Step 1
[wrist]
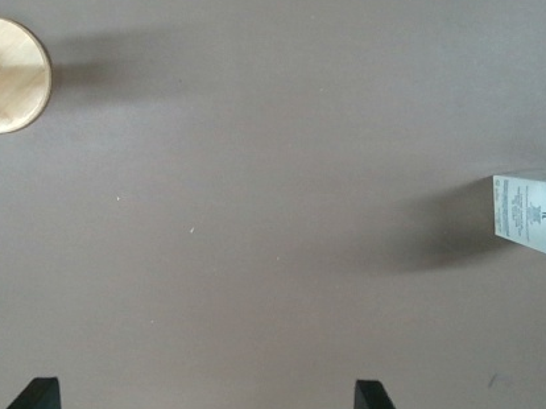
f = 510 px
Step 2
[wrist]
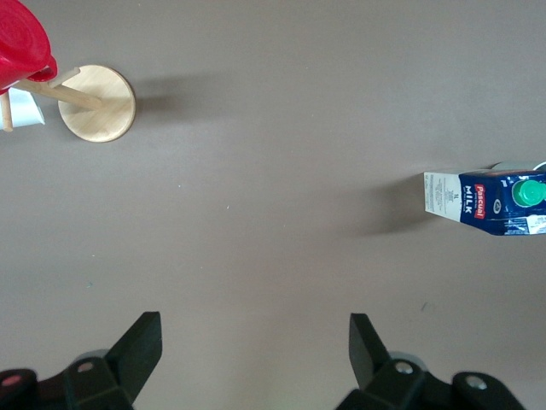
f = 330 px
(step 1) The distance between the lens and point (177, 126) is 57.5 cm.
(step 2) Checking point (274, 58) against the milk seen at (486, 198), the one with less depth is the milk seen at (486, 198).
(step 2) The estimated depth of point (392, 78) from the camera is 55.6 cm.
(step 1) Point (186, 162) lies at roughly 58.1 cm from the camera.
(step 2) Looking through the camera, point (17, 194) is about 58.1 cm away.
